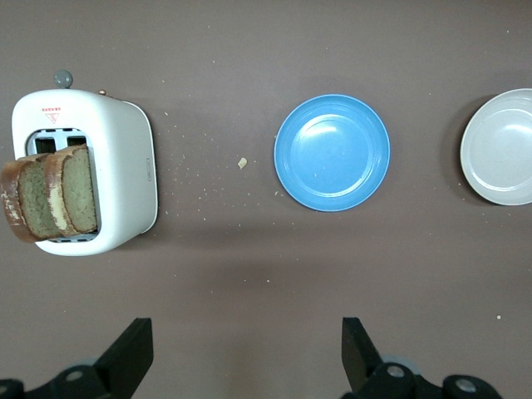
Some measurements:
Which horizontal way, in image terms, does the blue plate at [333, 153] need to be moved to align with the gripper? left
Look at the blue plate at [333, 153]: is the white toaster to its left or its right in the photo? left
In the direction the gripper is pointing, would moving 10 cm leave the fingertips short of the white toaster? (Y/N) Y
